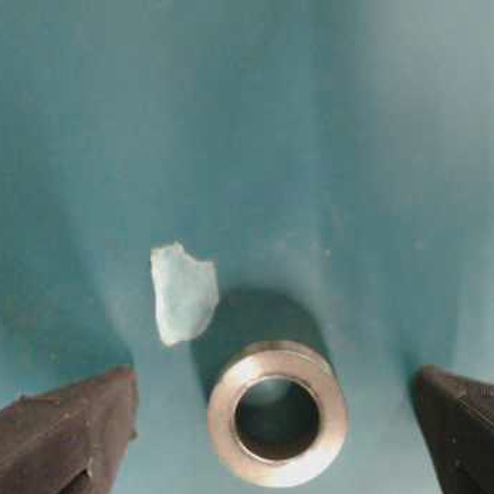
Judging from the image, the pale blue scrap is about 1.8 cm long.
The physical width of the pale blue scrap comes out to 1.2 cm.
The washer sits 16.7 cm from the camera.
